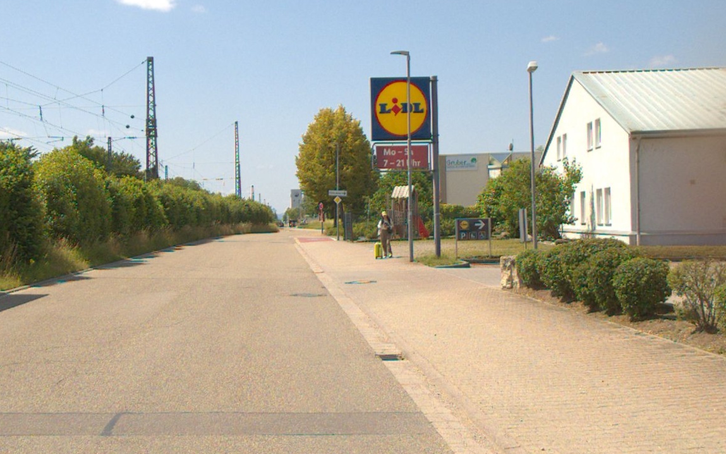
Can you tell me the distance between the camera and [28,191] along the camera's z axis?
2652 cm

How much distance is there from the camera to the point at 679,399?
870 centimetres

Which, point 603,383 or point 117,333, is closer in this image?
point 603,383

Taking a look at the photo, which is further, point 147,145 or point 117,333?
point 147,145

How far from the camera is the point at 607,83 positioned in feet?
148

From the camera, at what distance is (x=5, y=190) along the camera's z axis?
24462 millimetres

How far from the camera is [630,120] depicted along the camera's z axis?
1509 inches

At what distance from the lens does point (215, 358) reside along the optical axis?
1194cm

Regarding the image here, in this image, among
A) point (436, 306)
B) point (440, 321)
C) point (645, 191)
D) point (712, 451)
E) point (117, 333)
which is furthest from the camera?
point (645, 191)

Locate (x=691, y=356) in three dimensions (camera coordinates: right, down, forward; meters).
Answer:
(3.44, 1.29, 11.04)

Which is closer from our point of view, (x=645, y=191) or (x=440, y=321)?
(x=440, y=321)

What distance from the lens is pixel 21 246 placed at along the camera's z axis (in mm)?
25463

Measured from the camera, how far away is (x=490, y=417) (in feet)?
27.1

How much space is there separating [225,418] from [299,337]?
592cm

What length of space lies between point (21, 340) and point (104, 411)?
566cm

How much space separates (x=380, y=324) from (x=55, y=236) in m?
18.2

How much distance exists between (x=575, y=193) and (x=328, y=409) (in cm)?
4032

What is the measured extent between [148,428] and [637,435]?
3.66 meters

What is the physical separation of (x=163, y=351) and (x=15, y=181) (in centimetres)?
1494

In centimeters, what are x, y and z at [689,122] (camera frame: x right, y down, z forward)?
(1173, -359, 3776)

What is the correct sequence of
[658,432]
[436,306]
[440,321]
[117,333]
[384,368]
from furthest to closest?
1. [436,306]
2. [440,321]
3. [117,333]
4. [384,368]
5. [658,432]

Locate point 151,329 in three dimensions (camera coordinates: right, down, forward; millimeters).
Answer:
(-3154, 1461, 15038)

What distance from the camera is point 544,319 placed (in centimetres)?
1516
